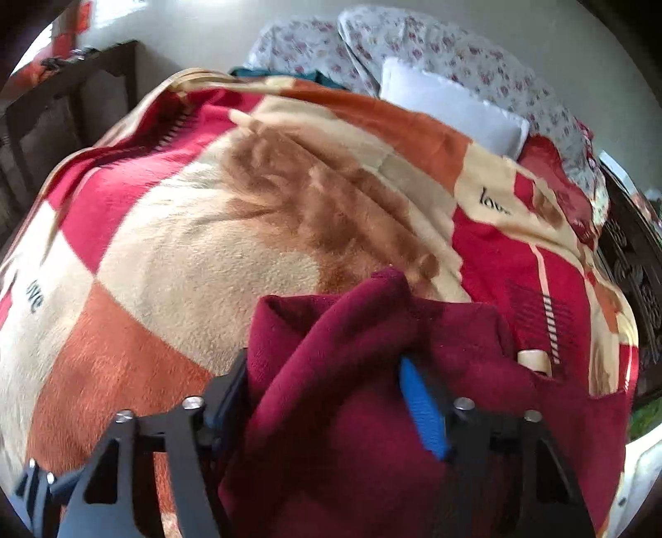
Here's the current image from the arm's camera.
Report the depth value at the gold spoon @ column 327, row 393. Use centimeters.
Can't see any gold spoon.
